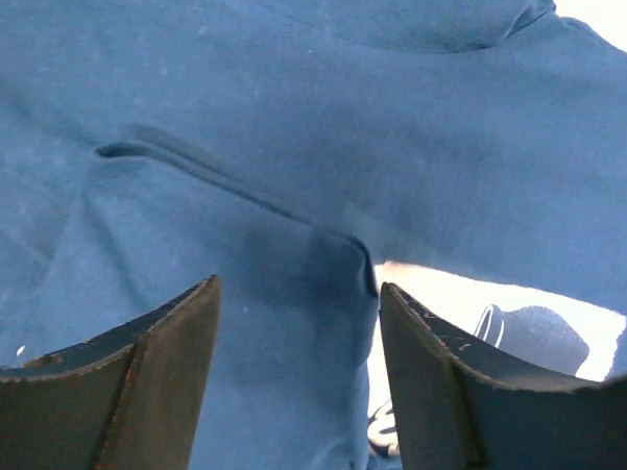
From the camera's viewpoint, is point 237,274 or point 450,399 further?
point 237,274

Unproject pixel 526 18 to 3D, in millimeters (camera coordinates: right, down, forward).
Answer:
(99, -100, 188)

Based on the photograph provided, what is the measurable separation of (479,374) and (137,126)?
0.526 ft

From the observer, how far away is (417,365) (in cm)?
9.6

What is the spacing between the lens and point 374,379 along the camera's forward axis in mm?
216

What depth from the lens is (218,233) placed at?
0.187m

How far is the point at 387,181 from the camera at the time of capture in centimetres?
19.4

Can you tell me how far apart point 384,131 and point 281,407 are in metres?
0.149

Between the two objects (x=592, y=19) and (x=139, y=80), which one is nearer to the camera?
(x=139, y=80)

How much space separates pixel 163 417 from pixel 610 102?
0.794 feet

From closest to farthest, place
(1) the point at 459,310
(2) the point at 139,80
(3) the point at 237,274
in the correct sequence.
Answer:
(2) the point at 139,80, (3) the point at 237,274, (1) the point at 459,310

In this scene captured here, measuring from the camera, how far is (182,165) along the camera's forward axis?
0.583 feet

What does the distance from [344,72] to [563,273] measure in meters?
0.161

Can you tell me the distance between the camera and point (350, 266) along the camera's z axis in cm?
20.0

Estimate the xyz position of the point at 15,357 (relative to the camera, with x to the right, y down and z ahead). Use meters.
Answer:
(-0.136, 0.056, 0.183)

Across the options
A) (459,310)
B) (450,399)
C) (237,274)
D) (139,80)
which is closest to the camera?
(450,399)

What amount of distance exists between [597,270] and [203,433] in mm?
232

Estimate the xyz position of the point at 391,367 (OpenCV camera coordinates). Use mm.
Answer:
(25, 42, 129)

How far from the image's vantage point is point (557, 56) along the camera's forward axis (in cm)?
19.4

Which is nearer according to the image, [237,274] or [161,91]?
[161,91]

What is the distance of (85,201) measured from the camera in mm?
174

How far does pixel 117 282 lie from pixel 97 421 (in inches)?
5.05

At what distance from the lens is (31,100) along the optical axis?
0.163 m
